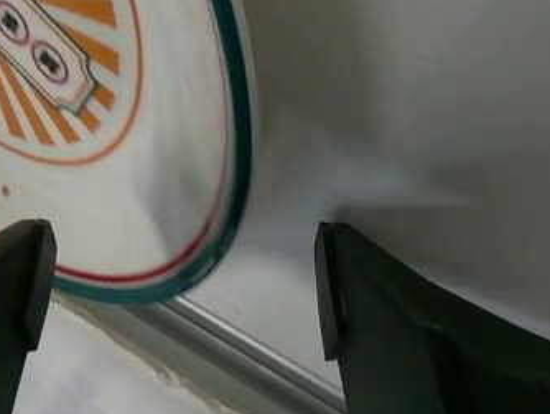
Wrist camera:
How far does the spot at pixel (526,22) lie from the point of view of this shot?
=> 98 millimeters
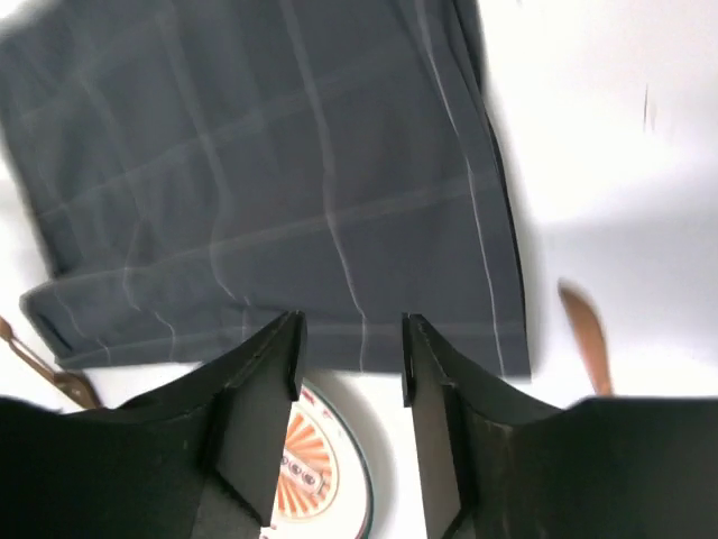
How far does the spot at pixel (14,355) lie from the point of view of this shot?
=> 519 millimeters
